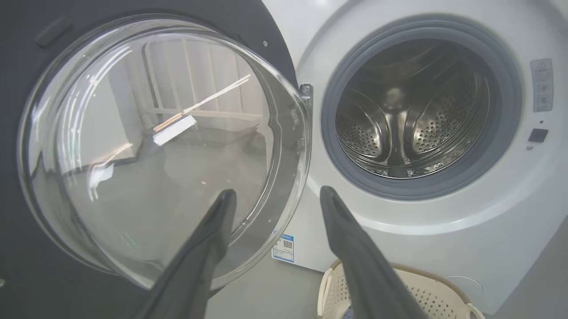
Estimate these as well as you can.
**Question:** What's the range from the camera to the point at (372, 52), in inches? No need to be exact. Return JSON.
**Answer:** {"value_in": 15}

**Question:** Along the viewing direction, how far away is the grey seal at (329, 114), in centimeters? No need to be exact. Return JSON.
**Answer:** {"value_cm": 45}

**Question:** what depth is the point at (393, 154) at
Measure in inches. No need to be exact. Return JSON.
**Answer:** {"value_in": 30}

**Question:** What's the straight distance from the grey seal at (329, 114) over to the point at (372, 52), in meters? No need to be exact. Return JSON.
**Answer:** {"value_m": 0.13}

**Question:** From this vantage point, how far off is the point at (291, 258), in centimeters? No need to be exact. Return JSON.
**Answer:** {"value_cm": 65}

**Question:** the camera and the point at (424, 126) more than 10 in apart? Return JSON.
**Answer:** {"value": true}

